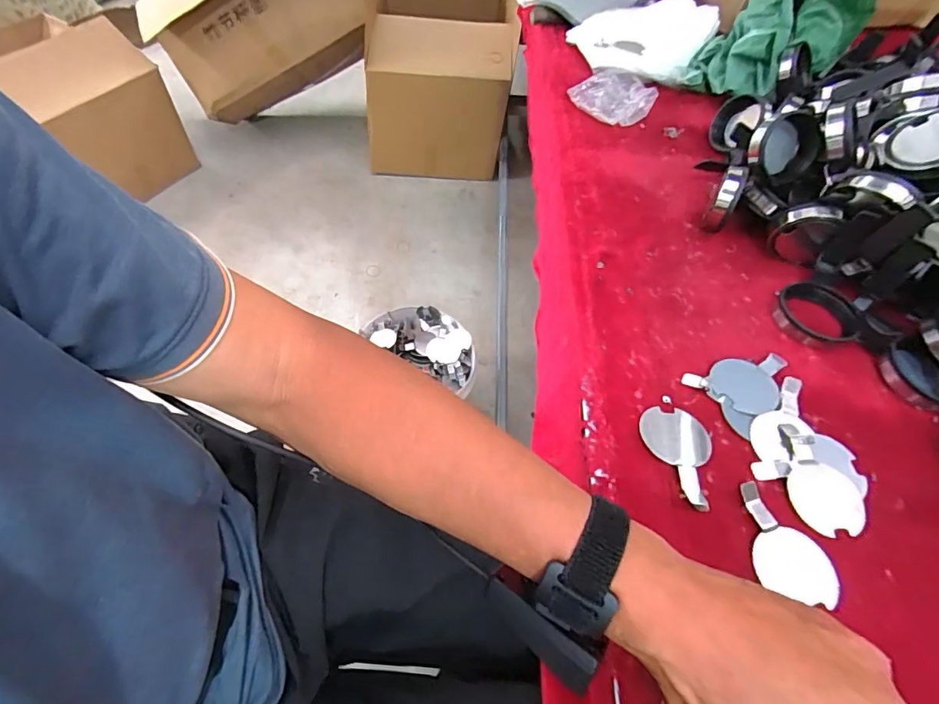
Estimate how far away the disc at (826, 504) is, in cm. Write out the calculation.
Edge pixels: (788, 500), (864, 500)
Real span ≈ 5.7 cm
Apparent span = 864 − 788 = 76 px
Focal length ≈ 470 px
Distance from the camera = focal length × real span / apparent span = 470 × 5.7 / 76 = 35.2 cm
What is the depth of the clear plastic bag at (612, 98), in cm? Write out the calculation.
Edge pixels: (582, 81), (646, 116)
Real span ≈ 10.6 cm
Apparent span = √((646 − 582)² + (116 − 81)²) = 73 px
Distance from the camera = focal length × real span / apparent span = 470 × 10.6 / 73 = 68.2 cm
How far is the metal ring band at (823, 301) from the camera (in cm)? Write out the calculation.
Edge pixels: (773, 313), (862, 313)
Real span ≈ 8.7 cm
Apparent span = 862 − 773 = 89 px
Distance from the camera = focal length × real span / apparent span = 470 × 8.7 / 89 = 45.9 cm
